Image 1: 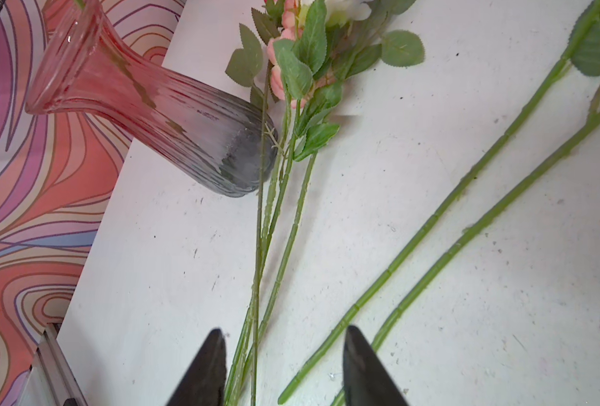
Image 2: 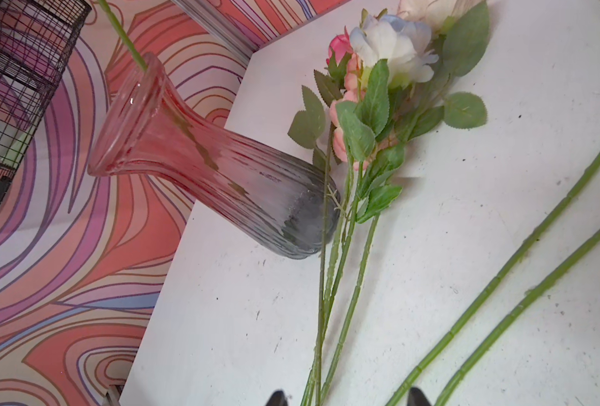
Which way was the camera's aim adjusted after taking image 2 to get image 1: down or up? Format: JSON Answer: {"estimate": "down"}
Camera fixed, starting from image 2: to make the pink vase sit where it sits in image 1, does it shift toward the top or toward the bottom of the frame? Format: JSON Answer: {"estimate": "toward the top"}
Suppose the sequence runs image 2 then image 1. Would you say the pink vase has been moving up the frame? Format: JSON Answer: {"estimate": "yes"}
